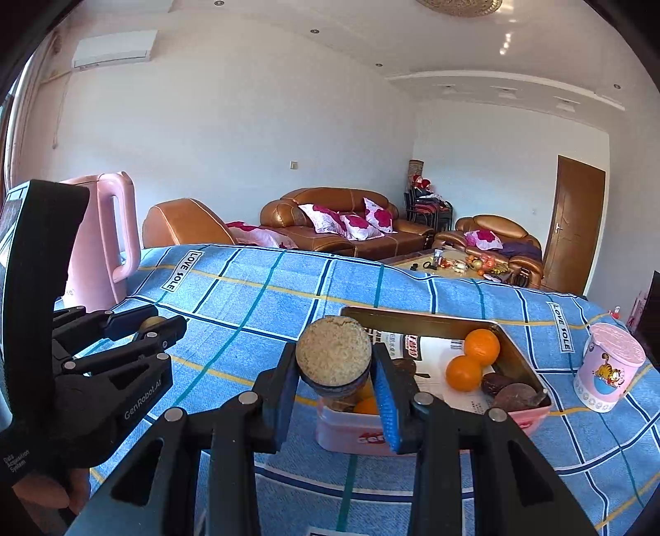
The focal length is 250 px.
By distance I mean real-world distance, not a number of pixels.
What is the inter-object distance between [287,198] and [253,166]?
0.50 metres

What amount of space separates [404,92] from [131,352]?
15.870 feet

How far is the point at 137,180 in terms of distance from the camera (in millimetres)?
1505

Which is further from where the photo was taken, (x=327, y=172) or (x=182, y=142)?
(x=327, y=172)

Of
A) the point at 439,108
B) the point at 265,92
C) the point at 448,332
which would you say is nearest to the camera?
the point at 448,332

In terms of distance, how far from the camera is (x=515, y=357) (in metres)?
0.21

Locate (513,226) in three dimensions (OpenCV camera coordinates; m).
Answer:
(2.597, -0.820, 2.907)

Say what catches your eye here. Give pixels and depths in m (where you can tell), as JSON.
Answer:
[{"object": "pink cup", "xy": [611, 377]}, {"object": "pink tin", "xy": [377, 444], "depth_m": 0.151}]

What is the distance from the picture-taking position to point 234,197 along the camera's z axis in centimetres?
223.6

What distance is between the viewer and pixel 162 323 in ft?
0.47

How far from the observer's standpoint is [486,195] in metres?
3.33

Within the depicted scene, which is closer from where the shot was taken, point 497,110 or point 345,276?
point 345,276

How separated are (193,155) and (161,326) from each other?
2.31 meters

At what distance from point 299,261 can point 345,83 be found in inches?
134.24

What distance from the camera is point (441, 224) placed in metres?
3.65

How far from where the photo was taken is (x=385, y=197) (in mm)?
3446

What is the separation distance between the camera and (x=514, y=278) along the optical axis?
244.5 centimetres

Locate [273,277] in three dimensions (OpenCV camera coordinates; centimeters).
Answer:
(-8.7, -1.0, 36.5)
